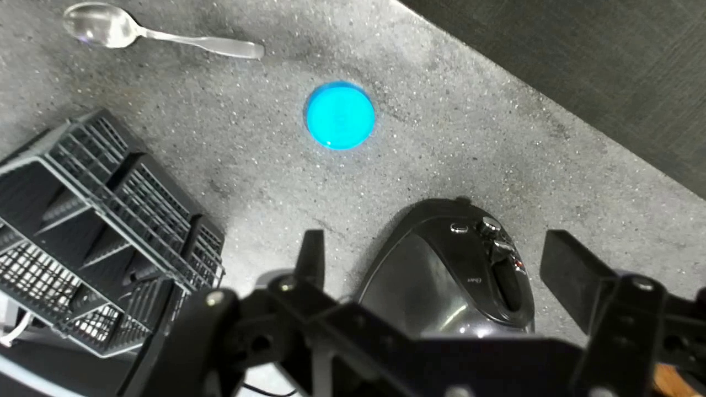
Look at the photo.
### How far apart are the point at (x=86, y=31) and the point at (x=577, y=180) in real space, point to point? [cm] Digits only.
56.8

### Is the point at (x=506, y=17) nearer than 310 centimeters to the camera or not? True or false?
True

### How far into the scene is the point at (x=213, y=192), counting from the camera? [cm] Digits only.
48.6

